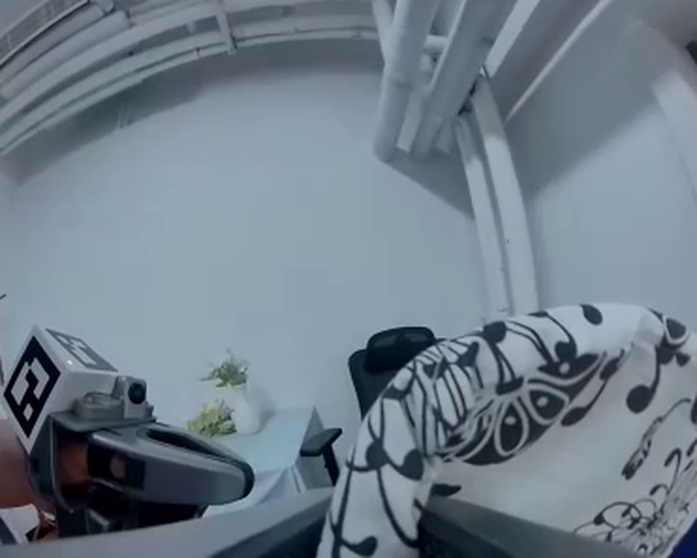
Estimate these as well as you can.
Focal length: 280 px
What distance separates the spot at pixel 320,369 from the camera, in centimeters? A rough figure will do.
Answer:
Roughly 131 centimeters.
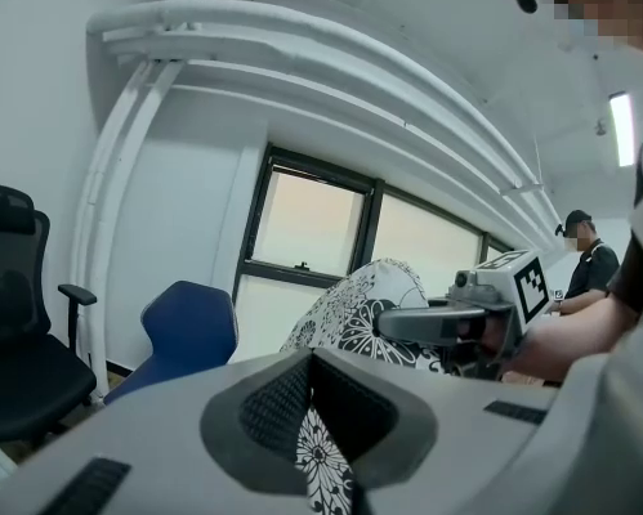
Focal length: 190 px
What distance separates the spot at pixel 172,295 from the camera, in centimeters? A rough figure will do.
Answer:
Roughly 74 centimeters.
